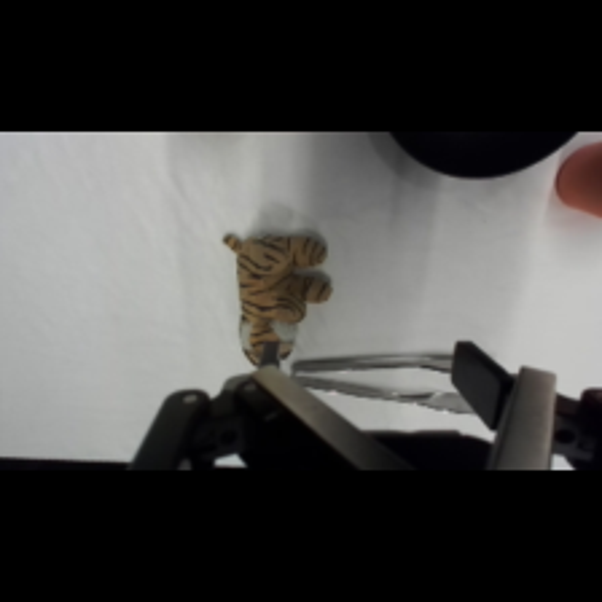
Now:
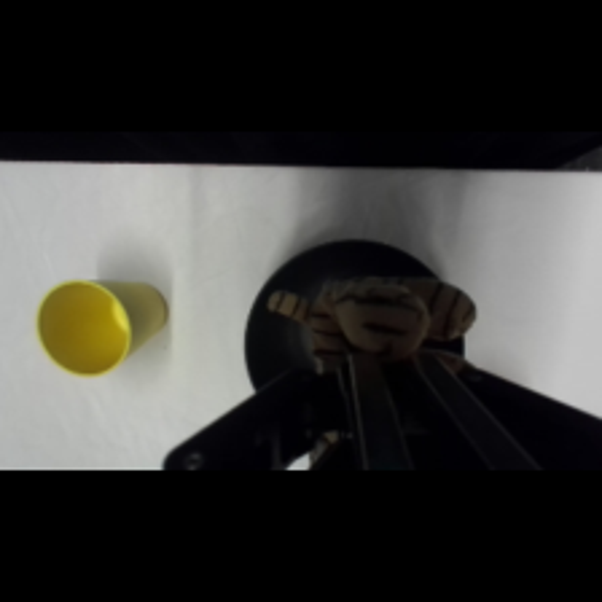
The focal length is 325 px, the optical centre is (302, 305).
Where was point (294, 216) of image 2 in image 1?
out of view
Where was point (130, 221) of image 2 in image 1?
out of view
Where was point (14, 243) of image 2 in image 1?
out of view
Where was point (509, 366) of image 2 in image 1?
out of view
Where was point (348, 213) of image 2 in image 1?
out of view
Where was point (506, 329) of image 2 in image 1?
out of view
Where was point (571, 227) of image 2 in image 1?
out of view
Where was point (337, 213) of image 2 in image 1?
out of view
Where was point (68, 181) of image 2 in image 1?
out of view
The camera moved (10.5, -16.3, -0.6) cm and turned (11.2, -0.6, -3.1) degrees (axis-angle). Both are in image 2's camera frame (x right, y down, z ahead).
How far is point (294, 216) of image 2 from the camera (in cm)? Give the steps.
In image 1: out of view, so can't triangulate
Estimated depth ~ 30.7 cm
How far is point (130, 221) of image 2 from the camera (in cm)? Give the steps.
In image 1: out of view, so can't triangulate
Estimated depth ~ 31.9 cm
